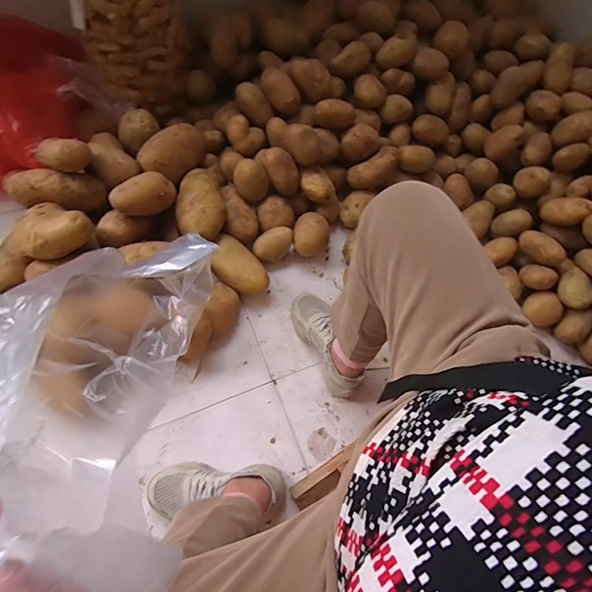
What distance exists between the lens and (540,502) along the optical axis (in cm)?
17.2

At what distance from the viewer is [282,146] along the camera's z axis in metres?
0.895

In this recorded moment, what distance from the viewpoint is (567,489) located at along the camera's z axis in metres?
0.168

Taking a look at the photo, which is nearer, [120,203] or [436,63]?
[120,203]

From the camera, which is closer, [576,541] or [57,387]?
[576,541]

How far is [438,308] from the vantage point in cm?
44.7

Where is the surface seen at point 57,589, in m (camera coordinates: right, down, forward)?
(-0.127, 0.156, 0.194)

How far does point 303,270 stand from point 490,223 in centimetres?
55.0

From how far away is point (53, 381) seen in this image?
650 millimetres

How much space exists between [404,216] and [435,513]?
1.166 feet

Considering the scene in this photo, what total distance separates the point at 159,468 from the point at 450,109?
1166 millimetres

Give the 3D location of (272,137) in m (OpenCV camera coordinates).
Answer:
(-0.058, -0.395, 0.909)

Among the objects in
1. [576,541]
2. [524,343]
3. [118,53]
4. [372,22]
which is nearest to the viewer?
[576,541]

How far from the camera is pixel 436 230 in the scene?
45.4 cm

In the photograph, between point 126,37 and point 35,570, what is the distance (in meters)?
0.965

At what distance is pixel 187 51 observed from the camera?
3.132 ft

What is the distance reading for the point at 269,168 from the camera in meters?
0.866

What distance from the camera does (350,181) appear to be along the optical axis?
0.969 meters

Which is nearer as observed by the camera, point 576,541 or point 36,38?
point 576,541

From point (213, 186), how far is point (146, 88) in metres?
0.320

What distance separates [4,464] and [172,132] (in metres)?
0.710

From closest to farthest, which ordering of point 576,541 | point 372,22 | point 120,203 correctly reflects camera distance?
point 576,541 → point 120,203 → point 372,22

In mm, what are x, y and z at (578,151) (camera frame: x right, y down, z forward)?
(697, -356, 902)
